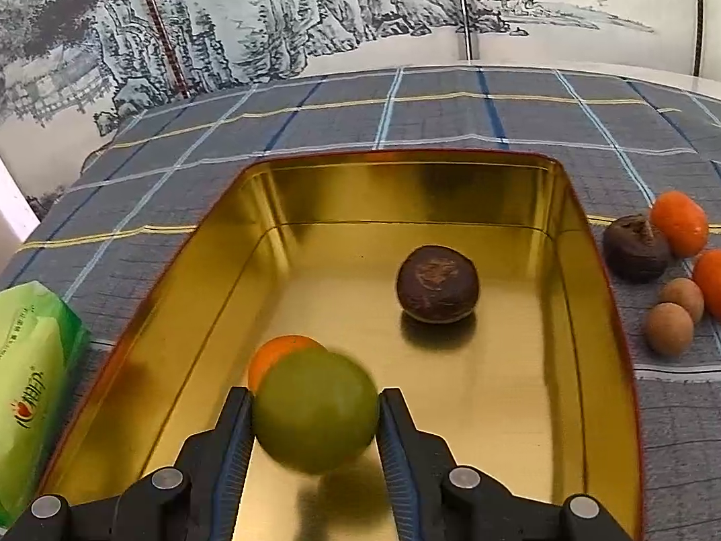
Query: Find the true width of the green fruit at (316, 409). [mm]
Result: 31
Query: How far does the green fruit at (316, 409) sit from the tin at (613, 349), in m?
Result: 0.098
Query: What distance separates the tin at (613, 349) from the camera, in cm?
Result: 10.8
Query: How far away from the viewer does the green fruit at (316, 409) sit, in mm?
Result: 94
